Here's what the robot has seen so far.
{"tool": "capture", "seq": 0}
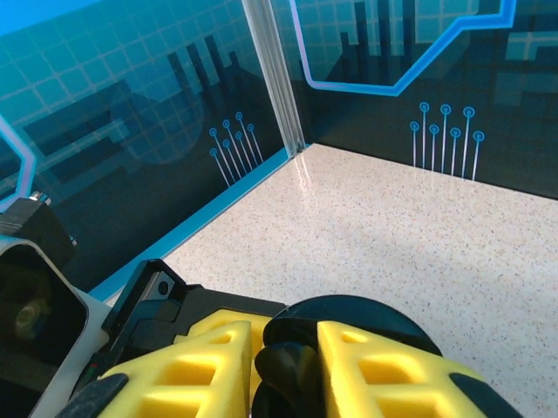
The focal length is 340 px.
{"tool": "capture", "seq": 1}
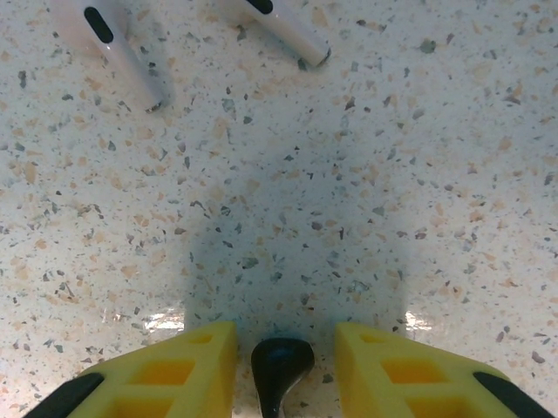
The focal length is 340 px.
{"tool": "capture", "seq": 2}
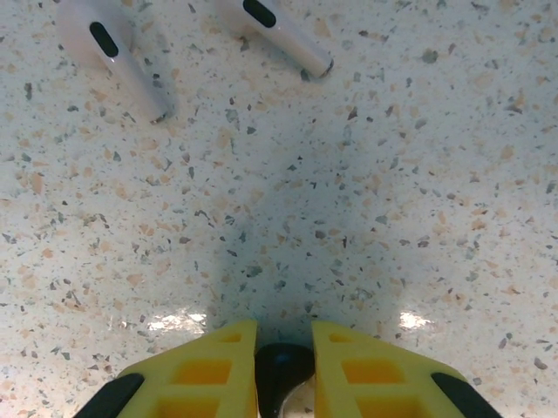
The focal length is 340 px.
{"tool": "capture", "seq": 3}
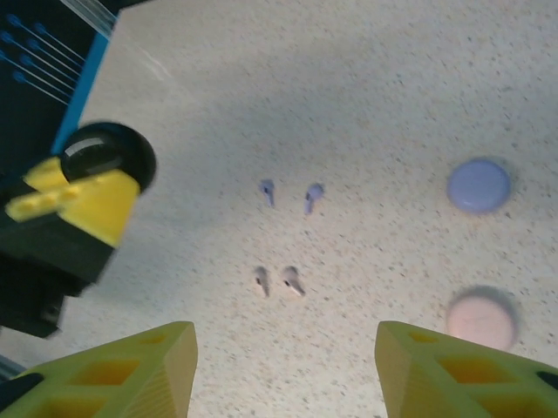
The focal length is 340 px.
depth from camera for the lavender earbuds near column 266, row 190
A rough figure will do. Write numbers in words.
four hundred fifteen millimetres

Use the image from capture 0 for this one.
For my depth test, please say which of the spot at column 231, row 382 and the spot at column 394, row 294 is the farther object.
the spot at column 394, row 294

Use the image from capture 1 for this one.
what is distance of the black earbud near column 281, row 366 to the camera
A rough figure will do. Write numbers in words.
eighty-seven millimetres

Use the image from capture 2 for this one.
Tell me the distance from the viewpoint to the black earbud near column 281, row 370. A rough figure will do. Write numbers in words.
eighty-seven millimetres

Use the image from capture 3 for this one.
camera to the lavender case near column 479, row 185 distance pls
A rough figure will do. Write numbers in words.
two hundred ninety-four millimetres

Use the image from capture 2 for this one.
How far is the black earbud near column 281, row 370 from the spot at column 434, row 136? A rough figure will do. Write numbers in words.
seventy-one millimetres

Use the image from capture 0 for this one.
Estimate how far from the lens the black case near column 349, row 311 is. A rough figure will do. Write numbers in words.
ninety-one millimetres

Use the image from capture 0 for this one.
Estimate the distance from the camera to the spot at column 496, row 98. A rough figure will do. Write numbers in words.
four hundred ninety-four millimetres

